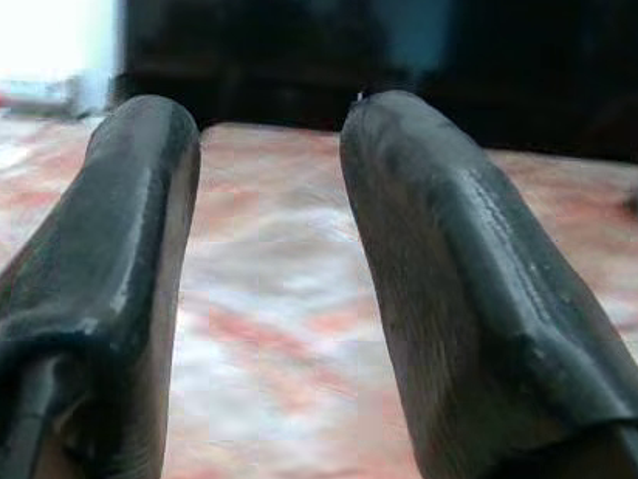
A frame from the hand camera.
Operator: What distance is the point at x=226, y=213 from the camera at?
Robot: around 556 mm
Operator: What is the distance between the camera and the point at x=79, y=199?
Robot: around 65 mm
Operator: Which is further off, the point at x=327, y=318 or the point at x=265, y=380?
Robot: the point at x=327, y=318
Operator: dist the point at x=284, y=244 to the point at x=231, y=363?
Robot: around 174 mm
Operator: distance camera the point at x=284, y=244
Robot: around 500 mm
